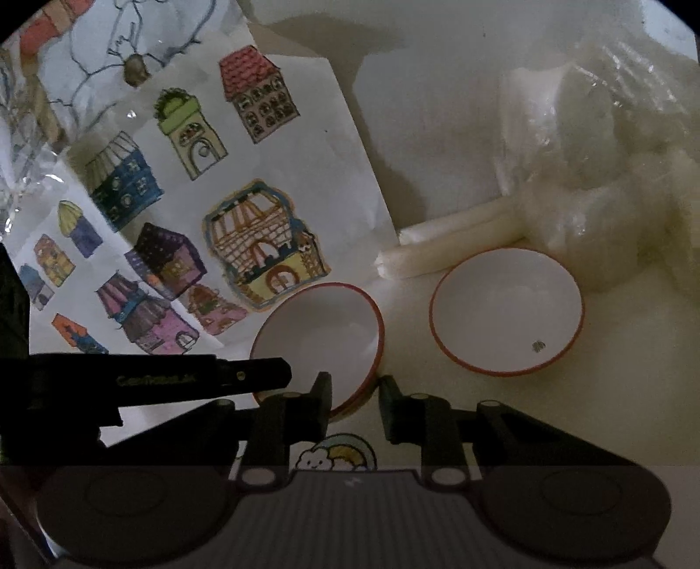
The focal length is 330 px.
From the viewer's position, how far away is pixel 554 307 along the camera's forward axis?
0.521ft

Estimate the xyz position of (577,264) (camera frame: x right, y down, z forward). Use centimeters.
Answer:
(13.4, -2.3, 16.1)

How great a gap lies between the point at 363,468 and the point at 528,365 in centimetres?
10.7

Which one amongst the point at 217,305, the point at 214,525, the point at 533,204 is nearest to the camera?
the point at 214,525

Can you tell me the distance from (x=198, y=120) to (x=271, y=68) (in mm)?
56

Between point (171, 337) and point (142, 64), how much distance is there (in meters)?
0.243

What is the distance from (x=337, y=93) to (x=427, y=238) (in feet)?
0.411

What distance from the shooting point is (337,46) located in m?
0.152

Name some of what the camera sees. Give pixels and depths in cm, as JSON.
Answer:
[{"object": "rainbow sticker", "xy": [337, 455], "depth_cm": 18.1}]

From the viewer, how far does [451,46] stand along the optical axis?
15.7 cm

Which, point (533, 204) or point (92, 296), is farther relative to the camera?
point (92, 296)

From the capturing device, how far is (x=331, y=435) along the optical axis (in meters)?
0.192

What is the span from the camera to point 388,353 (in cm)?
21.5

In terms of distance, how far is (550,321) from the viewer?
16.5 centimetres

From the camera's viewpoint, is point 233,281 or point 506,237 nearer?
point 506,237

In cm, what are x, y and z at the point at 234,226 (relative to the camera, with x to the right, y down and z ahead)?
(-8.8, -5.7, 22.3)

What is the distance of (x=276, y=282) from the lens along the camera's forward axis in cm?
25.8

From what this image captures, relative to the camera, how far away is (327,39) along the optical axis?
14.8cm
